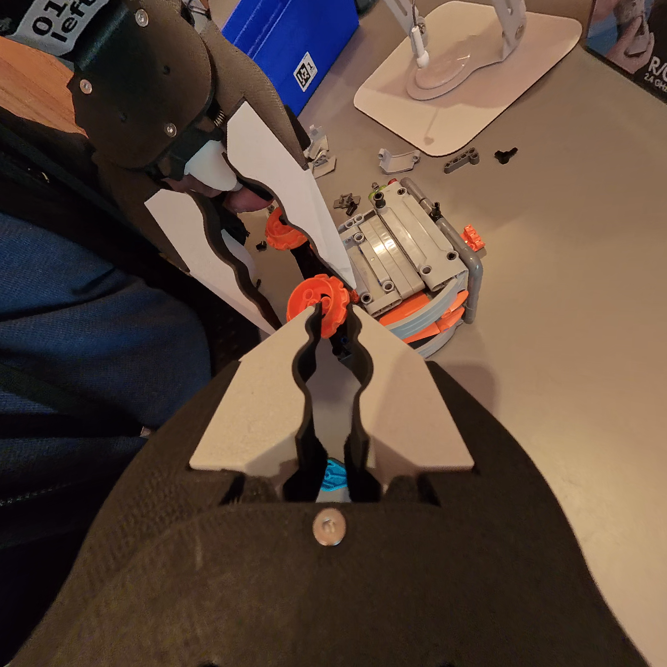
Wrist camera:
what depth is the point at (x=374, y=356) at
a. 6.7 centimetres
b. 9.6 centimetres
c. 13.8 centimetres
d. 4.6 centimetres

b.

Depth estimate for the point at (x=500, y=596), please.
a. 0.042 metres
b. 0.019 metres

a.

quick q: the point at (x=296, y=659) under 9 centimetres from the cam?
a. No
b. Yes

b.

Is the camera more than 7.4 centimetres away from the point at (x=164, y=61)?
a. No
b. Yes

b.

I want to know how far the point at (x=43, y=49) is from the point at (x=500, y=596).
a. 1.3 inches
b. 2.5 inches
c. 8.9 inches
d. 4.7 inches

c.

